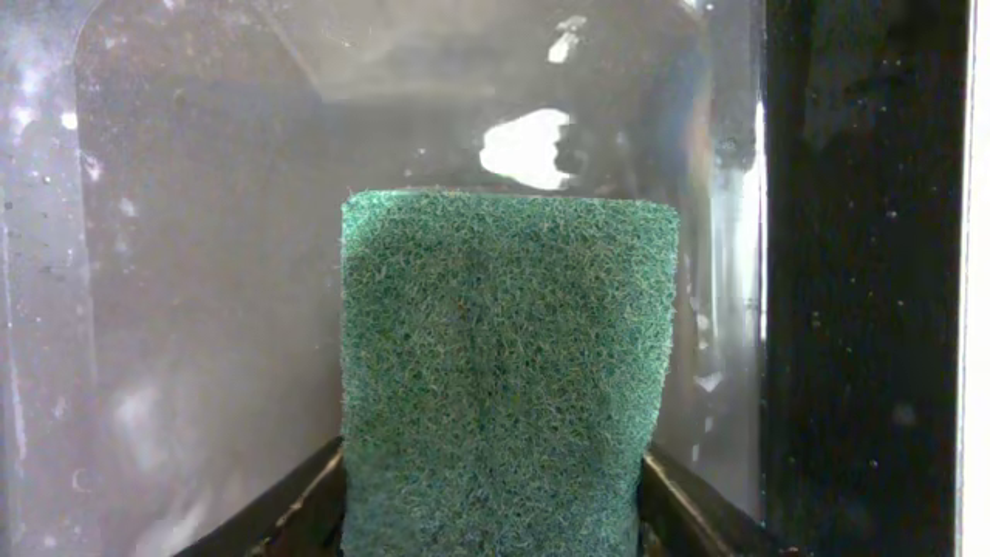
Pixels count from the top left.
[INFO] the green sponge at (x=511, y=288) lateral displacement relative to the gripper: right by 0.4cm
[INFO] depth at the green sponge: 8.1cm
